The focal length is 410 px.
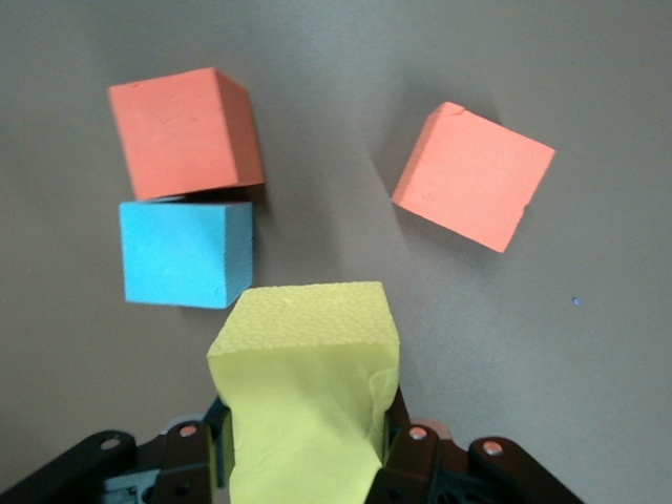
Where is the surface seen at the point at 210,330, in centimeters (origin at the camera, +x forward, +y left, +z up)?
(30.3, 9.6, -5.5)

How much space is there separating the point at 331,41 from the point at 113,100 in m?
0.134

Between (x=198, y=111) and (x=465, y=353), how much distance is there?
0.771ft

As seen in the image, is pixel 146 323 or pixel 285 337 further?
pixel 146 323

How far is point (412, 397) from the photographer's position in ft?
0.993

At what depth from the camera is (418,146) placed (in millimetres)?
248

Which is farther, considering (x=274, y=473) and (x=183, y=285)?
(x=183, y=285)

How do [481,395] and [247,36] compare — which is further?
[481,395]

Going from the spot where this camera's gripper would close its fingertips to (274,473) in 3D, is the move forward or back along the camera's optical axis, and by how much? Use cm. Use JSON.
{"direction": "back", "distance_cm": 3.2}

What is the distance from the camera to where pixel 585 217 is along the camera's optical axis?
270 millimetres

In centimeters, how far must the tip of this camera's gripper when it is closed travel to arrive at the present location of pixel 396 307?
13.8

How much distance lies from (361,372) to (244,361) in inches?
1.39

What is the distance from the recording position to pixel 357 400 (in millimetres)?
125

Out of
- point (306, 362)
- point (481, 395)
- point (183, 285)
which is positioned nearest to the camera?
point (306, 362)

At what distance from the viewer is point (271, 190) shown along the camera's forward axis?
0.918ft

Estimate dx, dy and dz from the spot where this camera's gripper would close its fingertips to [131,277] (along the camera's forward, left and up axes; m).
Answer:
(0.072, 0.111, 0.050)

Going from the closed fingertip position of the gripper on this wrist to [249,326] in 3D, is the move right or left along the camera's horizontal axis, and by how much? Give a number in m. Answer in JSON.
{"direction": "left", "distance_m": 0.020}

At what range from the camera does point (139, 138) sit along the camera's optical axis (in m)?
0.220

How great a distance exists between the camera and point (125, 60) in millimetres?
269

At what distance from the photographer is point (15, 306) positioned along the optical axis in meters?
0.309

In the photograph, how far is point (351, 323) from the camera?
0.132m

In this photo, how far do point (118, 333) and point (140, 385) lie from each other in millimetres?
45

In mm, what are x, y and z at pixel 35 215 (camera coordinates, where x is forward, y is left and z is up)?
(294, 222, 30)

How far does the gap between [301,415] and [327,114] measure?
0.201 metres

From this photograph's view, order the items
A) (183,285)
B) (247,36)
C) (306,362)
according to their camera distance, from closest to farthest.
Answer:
1. (306,362)
2. (183,285)
3. (247,36)

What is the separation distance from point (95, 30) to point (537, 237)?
32.5 centimetres

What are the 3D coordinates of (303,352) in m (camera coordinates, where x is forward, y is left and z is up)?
(0.121, 0.010, -0.028)
